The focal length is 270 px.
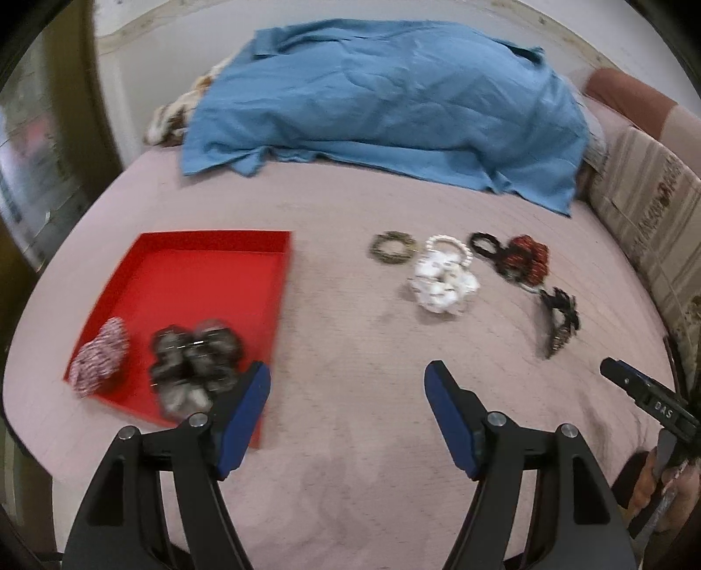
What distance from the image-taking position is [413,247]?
1.154 ft

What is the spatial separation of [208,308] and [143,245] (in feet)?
0.560

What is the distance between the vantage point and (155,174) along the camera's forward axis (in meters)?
0.473

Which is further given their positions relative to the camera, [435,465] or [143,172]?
[143,172]

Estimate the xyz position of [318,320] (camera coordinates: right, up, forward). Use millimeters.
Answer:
(-31, -28, 277)

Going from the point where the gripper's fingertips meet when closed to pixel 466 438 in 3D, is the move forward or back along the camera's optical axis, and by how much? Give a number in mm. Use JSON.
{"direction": "back", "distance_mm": 62}

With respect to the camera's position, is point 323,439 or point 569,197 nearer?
point 323,439

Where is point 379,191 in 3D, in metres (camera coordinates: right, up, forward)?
(0.054, 0.179, 0.445)

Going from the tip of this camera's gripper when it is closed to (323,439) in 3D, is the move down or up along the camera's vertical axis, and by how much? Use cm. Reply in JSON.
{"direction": "down", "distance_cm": 8.6}

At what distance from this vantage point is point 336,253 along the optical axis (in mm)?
341

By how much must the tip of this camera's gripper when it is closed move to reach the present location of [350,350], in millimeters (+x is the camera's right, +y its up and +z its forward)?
(2, -20, 127)

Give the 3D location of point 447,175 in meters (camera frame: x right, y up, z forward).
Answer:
(0.208, 0.249, 0.502)

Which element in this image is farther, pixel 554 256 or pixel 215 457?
pixel 554 256

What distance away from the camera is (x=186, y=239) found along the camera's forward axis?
0.308 meters

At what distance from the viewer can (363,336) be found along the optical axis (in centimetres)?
26.8

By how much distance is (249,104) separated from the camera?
445 millimetres

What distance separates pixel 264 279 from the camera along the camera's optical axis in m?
0.301

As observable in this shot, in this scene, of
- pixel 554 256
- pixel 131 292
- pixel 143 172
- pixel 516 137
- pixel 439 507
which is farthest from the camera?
pixel 143 172

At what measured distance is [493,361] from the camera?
256 mm

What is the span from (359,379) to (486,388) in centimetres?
13.2

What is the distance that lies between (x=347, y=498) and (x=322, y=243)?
0.965ft

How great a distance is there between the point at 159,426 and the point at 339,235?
0.315 meters

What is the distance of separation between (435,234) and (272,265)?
23.7cm

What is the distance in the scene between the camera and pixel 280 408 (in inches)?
8.41

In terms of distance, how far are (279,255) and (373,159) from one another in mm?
322

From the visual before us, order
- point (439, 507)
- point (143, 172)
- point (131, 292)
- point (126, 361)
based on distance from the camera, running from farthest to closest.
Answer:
point (143, 172), point (131, 292), point (126, 361), point (439, 507)

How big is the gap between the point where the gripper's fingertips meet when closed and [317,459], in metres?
0.118
